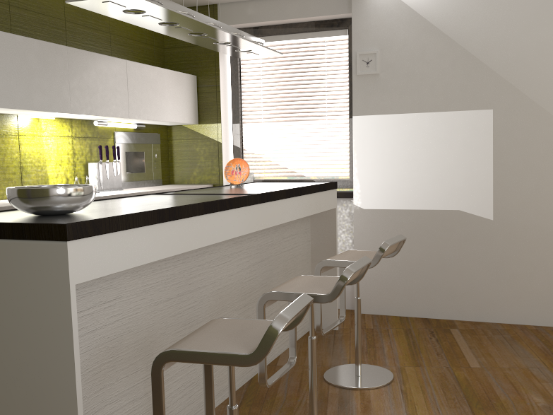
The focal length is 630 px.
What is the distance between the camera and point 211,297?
10.8 feet

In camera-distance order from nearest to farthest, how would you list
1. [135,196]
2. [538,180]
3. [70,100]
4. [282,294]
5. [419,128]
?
[282,294] → [135,196] → [70,100] → [538,180] → [419,128]

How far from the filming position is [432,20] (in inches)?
190

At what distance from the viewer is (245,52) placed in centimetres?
402

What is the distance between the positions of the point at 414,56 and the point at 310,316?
2775mm

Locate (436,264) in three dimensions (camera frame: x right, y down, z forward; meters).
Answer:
(1.28, 0.45, 4.96)

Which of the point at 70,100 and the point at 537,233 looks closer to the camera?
the point at 70,100

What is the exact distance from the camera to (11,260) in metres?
2.05

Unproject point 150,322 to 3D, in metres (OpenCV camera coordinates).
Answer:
(-0.55, 0.50, 2.76)

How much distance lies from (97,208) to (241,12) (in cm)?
338

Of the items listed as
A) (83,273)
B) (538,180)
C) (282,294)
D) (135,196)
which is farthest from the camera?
(538,180)

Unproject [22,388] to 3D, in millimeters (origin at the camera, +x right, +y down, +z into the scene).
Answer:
(-840, 599, 2087)

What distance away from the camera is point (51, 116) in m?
4.38

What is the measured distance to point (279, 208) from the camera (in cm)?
361

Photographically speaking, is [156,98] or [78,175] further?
[156,98]

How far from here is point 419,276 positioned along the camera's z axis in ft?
16.4

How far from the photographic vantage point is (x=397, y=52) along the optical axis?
16.2 feet

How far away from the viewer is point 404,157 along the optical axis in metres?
4.99

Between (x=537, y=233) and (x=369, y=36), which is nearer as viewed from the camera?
(x=537, y=233)

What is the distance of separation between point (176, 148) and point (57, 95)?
1878mm

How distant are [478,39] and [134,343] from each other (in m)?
3.48

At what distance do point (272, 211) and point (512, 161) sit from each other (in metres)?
2.18

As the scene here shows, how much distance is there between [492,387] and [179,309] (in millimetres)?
1844
